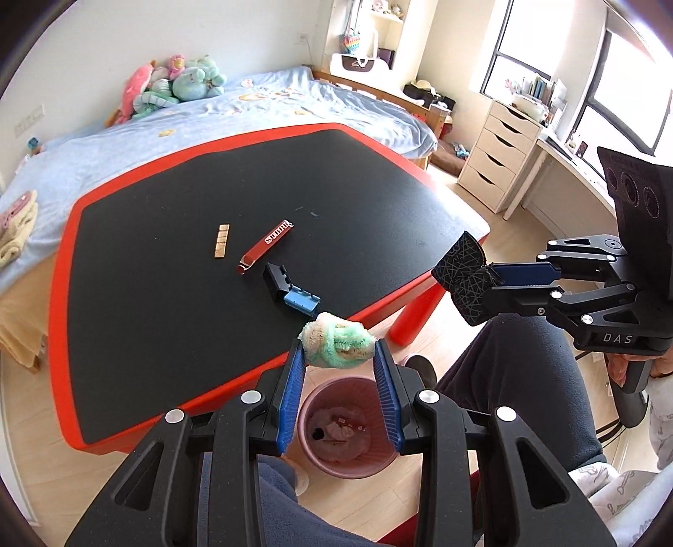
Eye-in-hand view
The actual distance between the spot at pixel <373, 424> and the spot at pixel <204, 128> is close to forty-one inches.
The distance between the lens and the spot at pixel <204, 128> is twenty-six inches.
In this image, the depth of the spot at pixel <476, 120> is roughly sixty-four inches.
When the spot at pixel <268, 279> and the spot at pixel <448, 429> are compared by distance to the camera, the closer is the spot at pixel <448, 429>.
